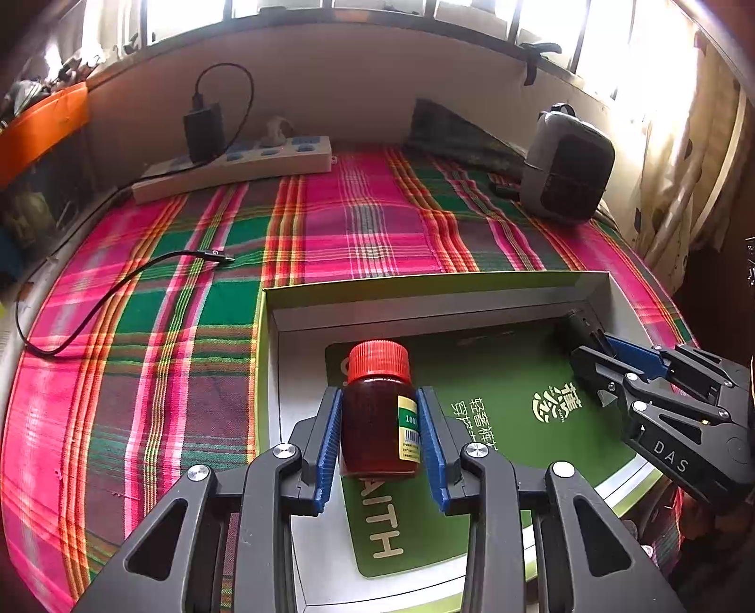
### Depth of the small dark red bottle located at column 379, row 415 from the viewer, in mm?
102 mm

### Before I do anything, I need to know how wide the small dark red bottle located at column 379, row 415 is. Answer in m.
0.028 m

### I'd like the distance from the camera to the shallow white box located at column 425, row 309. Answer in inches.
6.3 in

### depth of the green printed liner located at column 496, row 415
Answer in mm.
137 mm

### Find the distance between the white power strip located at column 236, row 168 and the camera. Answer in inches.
10.4 in

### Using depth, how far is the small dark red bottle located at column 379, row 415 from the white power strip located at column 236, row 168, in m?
0.303 m

